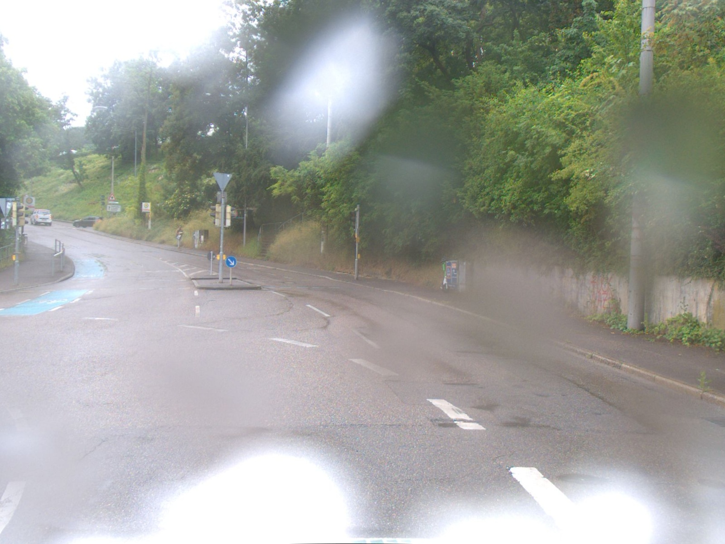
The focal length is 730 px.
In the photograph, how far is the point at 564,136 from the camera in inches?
699

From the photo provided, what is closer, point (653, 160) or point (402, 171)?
point (653, 160)

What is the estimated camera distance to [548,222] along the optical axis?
20.0 metres

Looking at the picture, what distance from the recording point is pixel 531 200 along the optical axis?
20.6m

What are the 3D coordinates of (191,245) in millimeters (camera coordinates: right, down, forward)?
(-14057, -2037, 59845)

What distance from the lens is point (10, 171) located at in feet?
120

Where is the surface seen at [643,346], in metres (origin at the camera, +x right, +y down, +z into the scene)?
(4.89, 1.24, 12.83)

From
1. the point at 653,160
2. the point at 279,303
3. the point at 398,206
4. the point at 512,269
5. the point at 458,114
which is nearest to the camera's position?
the point at 653,160

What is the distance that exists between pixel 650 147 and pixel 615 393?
6.23 metres

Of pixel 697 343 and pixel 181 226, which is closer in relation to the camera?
pixel 697 343

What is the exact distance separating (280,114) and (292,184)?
17.5 meters

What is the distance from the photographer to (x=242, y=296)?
2420 cm

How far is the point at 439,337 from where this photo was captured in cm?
1464

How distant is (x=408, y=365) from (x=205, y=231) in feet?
161

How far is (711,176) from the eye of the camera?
12.5 m

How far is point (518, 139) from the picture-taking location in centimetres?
1983

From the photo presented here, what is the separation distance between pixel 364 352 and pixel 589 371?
3538mm

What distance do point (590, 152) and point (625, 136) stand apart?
1.86 meters

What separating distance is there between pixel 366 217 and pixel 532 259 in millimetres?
13305

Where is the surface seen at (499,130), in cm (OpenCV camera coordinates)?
(389, -383, 2089)

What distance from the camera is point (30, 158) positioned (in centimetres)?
3582

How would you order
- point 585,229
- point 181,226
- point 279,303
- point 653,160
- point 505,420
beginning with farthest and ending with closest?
1. point 181,226
2. point 279,303
3. point 585,229
4. point 653,160
5. point 505,420

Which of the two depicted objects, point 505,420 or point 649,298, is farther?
point 649,298
